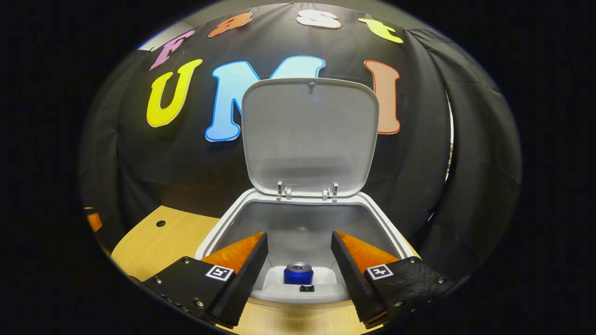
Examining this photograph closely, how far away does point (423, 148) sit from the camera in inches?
16.11

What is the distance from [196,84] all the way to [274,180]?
0.456 m

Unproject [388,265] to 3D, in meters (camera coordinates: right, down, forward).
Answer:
(0.059, 0.070, 0.064)

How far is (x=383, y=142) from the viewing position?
16.57 inches

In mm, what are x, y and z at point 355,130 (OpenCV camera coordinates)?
(80, -67, 195)

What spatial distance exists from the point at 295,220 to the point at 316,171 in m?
0.118

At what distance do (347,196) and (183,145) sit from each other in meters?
0.525

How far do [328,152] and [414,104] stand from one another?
481 mm

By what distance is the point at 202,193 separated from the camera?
0.467 m

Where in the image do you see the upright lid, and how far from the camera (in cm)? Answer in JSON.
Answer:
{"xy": [310, 135], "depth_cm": 20.5}

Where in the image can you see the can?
(298, 273)

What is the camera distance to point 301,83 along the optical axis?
16.4cm

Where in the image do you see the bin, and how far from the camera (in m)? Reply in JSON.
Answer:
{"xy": [219, 233], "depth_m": 0.146}

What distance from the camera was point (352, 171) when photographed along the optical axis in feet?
0.746

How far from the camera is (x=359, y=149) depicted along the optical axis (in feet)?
0.683

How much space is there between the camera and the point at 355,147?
208 millimetres

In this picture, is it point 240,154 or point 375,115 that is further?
point 240,154

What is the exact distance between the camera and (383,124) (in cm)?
38.8

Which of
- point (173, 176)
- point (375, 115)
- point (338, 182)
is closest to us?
point (375, 115)

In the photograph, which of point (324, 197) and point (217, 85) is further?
point (217, 85)
